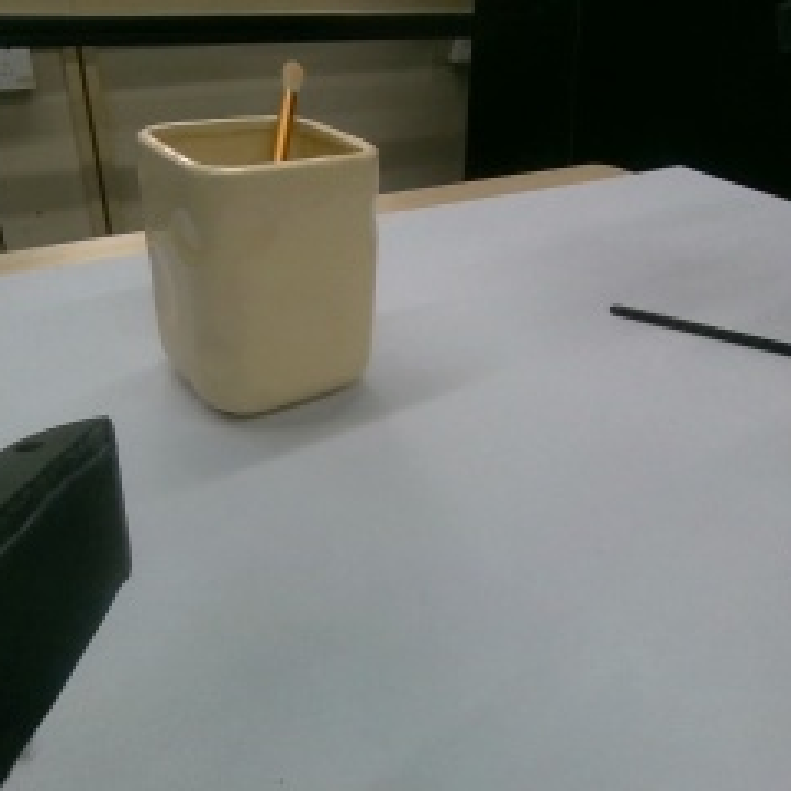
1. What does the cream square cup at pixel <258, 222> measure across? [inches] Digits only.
3.7
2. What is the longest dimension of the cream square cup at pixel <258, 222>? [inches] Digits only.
5.3
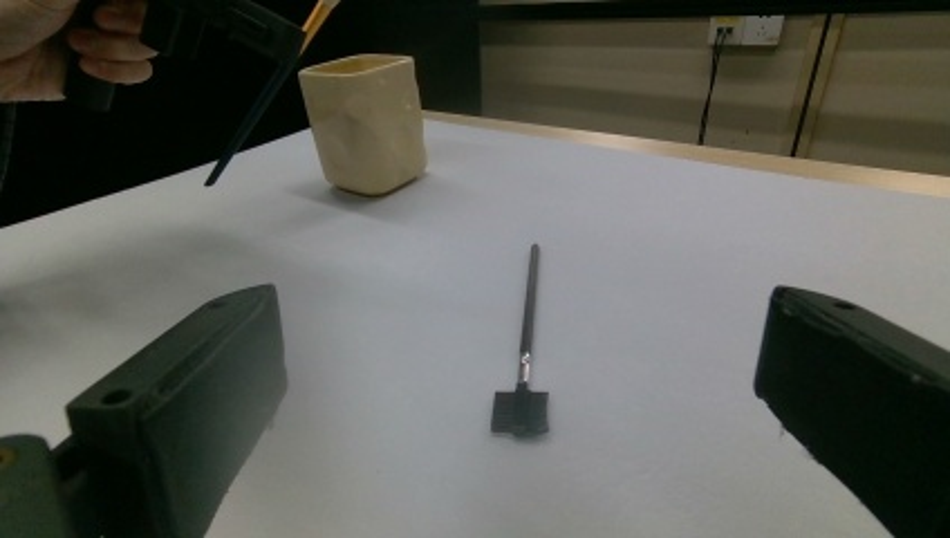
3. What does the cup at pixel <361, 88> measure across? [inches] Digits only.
3.8
